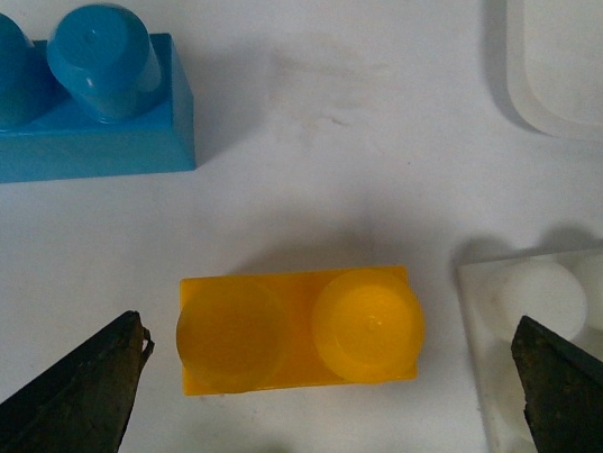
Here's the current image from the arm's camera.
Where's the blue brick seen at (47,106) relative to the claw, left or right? left
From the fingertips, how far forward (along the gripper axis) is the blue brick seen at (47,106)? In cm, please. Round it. about 5 centimeters
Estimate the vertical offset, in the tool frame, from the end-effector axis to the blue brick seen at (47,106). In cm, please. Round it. up 4 centimeters
